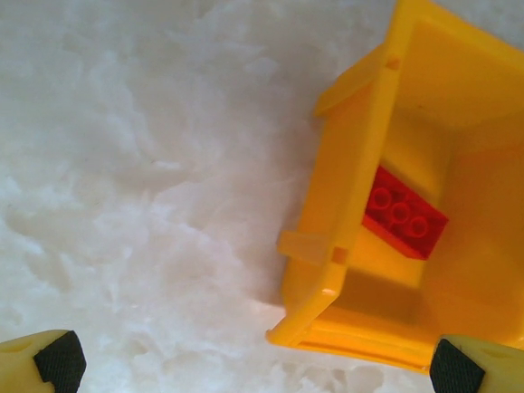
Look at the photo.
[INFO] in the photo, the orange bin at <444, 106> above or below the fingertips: above
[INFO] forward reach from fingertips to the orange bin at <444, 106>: 0.171 m
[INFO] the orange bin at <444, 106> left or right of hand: right
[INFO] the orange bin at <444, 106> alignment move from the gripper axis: right 0.123 m, then up 0.038 m
